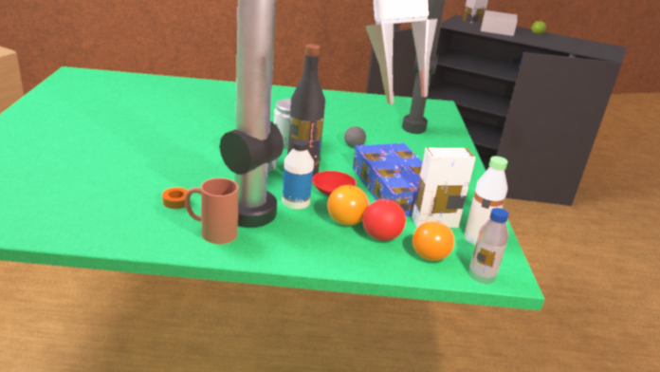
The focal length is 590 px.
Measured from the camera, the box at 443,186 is 117.3 cm away.
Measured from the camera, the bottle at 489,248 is 103.6 cm away.
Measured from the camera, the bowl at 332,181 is 133.6 cm away.
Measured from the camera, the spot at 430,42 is 88.5 cm away.
